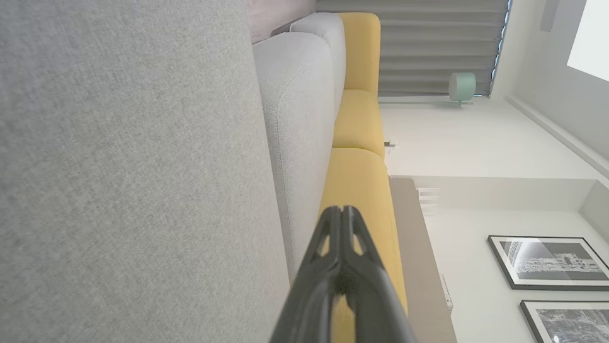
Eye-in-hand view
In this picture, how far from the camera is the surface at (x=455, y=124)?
around 2.91 m
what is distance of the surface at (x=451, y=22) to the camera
around 3.29 m
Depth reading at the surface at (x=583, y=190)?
around 1.96 m
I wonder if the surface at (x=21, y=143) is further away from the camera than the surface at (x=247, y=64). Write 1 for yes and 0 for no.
0
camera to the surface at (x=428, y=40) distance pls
around 3.43 m
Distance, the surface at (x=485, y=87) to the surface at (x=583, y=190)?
around 1.97 m
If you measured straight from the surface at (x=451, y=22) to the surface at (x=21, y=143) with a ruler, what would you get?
around 3.96 m
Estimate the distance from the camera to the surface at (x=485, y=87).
around 3.54 m
